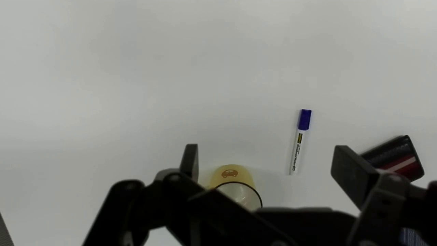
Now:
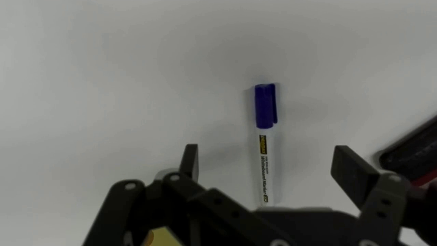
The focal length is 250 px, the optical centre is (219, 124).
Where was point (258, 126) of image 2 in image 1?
[299, 128]
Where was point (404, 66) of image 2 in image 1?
[371, 115]
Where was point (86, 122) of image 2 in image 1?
[216, 109]
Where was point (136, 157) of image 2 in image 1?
[233, 132]
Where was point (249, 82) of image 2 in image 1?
[299, 107]
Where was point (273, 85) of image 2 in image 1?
[310, 110]
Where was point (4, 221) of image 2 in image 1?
[149, 154]
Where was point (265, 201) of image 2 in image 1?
[293, 170]
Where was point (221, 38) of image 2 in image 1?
[291, 84]
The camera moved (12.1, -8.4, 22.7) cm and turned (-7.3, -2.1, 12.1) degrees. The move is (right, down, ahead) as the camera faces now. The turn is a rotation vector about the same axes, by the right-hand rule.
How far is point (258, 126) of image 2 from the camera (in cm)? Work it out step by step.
Match in image 1: (299, 128)
Lens distortion: small
Corrected for the turn = (299, 128) rotated by (7.3, 2.1, -12.1) degrees = (306, 78)
Parallax in x = 306 - 258 = 48 px
Pixels from centre = 306 - 219 = 87 px
Depth = (focal length × move right - pixels from centre × move ahead) / parallax = (250 × 12.1 - 87 × 22.7) / 48 = (3025 - 1974.9) / 48 = 1050.1 / 48 = 21.9 cm
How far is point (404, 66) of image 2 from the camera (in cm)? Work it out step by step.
Match in image 1: (371, 115)
Lens distortion: small
Corrected for the turn = (371, 115) rotated by (7.3, 2.1, -12.1) degrees = (378, 48)
Parallax in x = 378 - 404 = -26 px
Pixels from centre = 378 - 219 = 159 px
Depth = (focal length × move right - pixels from centre × move ahead) / parallax = (250 × 12.1 - 159 × 22.7) / (-26) = (3025 - 3609.3) / (-26) = -584.3 / (-26) = 22.5 cm
